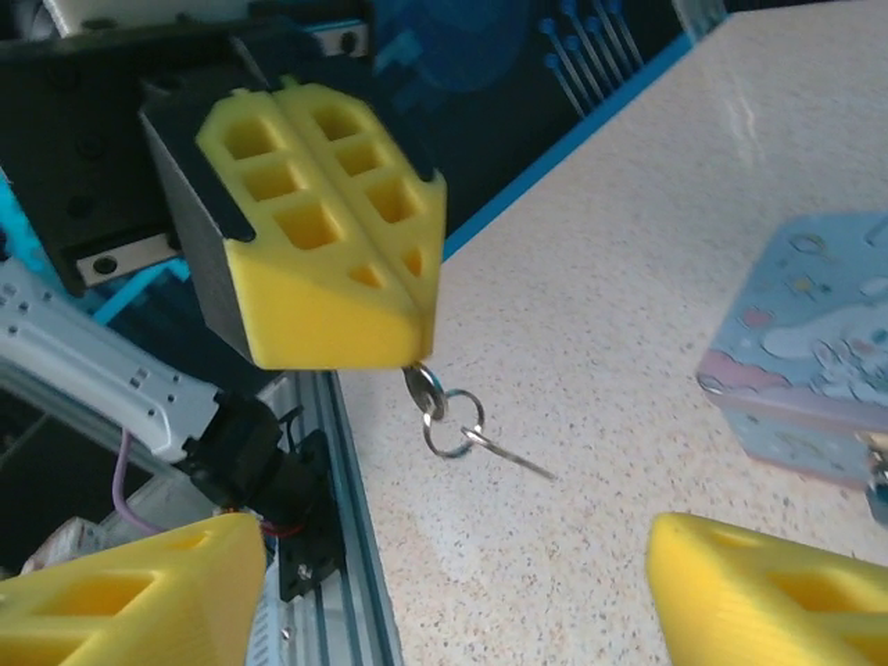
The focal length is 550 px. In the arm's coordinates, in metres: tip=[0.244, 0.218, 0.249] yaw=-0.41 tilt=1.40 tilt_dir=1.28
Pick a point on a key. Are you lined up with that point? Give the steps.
Key: at (423, 389)
Going straight down, the gripper lands: below the picture
Error right in the picture ≈ -0.003 m
Error up in the picture ≈ 0.034 m
Picture right, in the arm's axes = (cos(yaw), sin(yaw)) = (cos(-0.41), sin(-0.41)) = (0.917, -0.399)
Picture up, in the arm's axes = (-sin(yaw), cos(yaw)) = (0.399, 0.917)
Move = error right × picture right + error up × picture up = -0.003 × (0.917, -0.399) + 0.034 × (0.399, 0.917) = (0.011, 0.032) m
Target = tip + move = (0.244, 0.218) + (0.011, 0.032) = (0.255, 0.250) m
Distance to move = √(0.011² + 0.032²) = 0.034 m
Lined up (within 0.02 m)? 0.034 ≥ 0.02, so no
